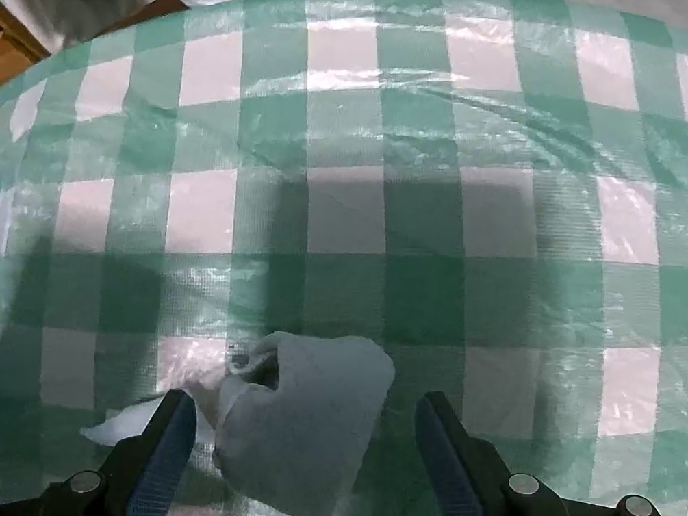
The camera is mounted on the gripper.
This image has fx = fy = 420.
the folded grey cloth at x=304, y=434 measured width: 1.7 in
depth to the folded grey cloth at x=304, y=434: 4.2 in
spatial distance the green-checked tablecloth at x=530, y=235 to the folded grey cloth at x=304, y=434: 4.3 in
the green-checked tablecloth at x=530, y=235 range from camera: 5.6 in
